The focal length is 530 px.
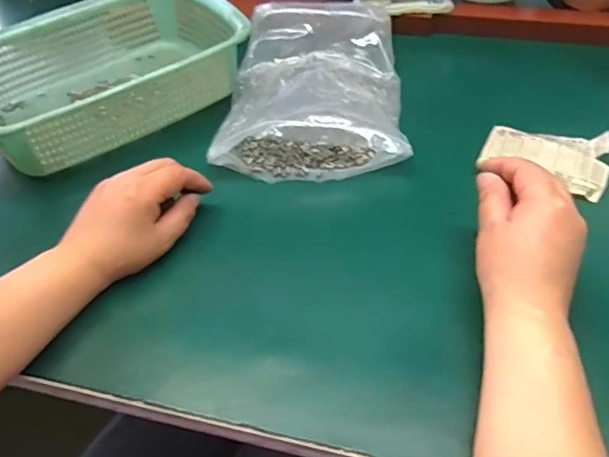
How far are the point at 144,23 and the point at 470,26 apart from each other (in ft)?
1.39

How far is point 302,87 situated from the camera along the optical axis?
0.56 m

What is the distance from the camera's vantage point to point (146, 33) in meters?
0.70

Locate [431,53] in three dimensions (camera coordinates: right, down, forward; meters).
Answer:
(0.170, -0.235, 0.723)

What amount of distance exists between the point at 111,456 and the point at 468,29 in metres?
0.67

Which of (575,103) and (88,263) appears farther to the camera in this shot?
(575,103)

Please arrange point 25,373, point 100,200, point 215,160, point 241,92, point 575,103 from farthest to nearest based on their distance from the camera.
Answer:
point 575,103 → point 241,92 → point 215,160 → point 100,200 → point 25,373

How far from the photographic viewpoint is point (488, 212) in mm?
372

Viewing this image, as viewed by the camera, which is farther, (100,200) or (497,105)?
(497,105)

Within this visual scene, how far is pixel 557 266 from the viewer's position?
327 mm

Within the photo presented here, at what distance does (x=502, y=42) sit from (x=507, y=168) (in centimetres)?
41.2

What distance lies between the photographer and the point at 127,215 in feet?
1.34

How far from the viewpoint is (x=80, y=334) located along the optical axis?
0.39 meters

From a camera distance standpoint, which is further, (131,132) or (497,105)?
(497,105)

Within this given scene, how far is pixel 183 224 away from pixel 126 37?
1.197ft

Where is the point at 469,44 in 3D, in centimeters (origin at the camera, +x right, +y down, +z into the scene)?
(22.0, -24.5, 72.1)

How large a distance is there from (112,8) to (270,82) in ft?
0.80

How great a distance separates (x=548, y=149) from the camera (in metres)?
0.51

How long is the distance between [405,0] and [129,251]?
0.51m

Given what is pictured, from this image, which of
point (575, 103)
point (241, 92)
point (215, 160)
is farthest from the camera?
point (575, 103)

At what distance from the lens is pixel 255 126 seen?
1.640 feet

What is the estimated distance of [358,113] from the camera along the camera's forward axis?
523mm

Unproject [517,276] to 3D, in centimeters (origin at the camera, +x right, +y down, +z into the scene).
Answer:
(13.3, 3.0, 33.2)
